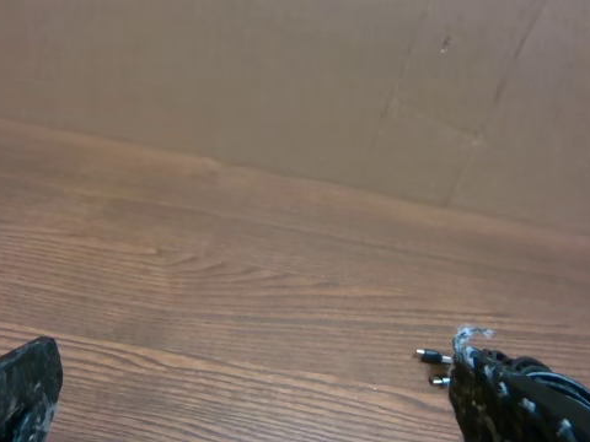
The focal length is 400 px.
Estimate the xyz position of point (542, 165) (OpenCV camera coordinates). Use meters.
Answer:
(0.376, -0.085, 0.638)

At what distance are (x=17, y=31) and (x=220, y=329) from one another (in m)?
0.504

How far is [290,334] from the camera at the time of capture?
1.094 ft

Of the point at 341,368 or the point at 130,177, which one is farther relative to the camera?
the point at 130,177

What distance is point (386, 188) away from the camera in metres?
0.645

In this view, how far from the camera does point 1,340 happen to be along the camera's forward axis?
25.7 cm

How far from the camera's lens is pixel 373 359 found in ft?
1.091

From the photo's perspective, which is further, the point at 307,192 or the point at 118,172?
the point at 307,192

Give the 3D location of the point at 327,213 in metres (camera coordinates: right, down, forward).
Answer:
(0.042, -0.011, 0.538)

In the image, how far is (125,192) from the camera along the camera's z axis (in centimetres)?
46.3

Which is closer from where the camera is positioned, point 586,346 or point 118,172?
point 586,346

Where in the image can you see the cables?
[432, 357]

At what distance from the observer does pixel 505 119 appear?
0.601m

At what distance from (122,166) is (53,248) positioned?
196mm

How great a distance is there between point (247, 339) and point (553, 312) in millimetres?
352

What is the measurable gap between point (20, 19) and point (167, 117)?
0.227 meters

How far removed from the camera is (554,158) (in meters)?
0.635

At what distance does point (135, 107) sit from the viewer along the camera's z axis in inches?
22.20
